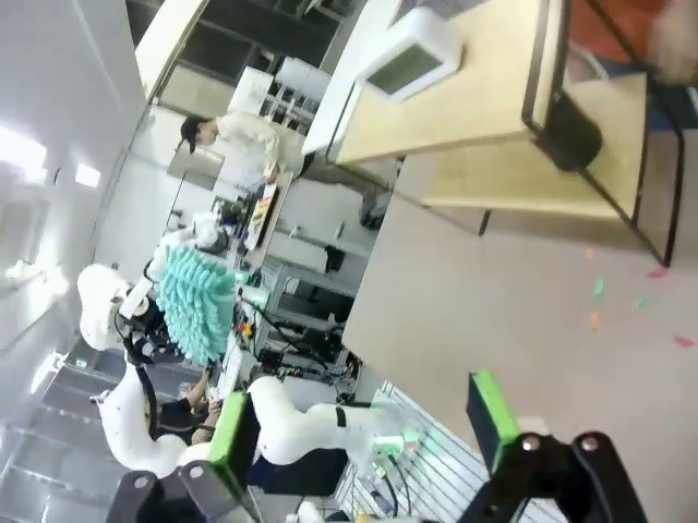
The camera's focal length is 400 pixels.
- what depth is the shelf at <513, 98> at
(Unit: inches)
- Around 11.2 in.
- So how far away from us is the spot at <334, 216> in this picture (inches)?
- Around 143.6 in.
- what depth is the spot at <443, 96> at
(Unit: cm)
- Around 38.1 cm.
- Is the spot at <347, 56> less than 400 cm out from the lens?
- Yes.
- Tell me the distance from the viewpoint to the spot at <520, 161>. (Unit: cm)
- Around 50.1 cm.
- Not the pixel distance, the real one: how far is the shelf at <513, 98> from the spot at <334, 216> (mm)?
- Around 3392 mm.
